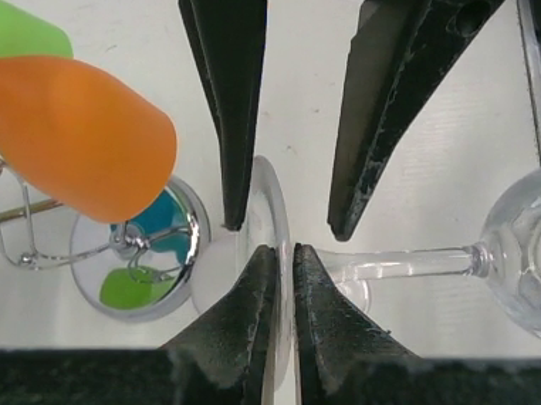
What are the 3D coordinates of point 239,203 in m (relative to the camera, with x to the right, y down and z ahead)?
(-0.009, 0.000, 0.157)

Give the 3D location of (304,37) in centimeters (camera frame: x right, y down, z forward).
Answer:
(3.3, -16.0, 53.5)

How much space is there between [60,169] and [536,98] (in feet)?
1.233

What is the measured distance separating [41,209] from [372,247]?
0.264m

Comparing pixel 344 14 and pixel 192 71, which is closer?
pixel 344 14

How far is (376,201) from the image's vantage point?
483 mm

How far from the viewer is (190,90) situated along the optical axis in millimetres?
567

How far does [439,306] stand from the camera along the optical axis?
17.69 inches

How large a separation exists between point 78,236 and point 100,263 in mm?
40

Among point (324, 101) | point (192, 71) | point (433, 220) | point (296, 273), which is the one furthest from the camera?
point (192, 71)

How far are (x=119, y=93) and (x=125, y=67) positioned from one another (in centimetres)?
31.1

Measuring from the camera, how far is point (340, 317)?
0.094 metres

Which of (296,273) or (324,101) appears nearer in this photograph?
(296,273)

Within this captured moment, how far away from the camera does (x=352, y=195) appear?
15.5 centimetres

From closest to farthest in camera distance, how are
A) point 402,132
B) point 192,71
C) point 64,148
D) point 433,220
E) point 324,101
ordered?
point 402,132
point 64,148
point 433,220
point 324,101
point 192,71

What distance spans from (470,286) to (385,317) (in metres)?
0.074

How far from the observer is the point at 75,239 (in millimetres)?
562

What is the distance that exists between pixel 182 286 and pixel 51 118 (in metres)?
0.264

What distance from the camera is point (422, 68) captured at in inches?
5.07

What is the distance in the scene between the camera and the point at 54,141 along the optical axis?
28.8cm

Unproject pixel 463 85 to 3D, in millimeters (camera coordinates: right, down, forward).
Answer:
(168, -101, 476)

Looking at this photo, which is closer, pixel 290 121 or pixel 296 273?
pixel 296 273

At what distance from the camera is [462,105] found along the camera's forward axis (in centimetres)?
47.3
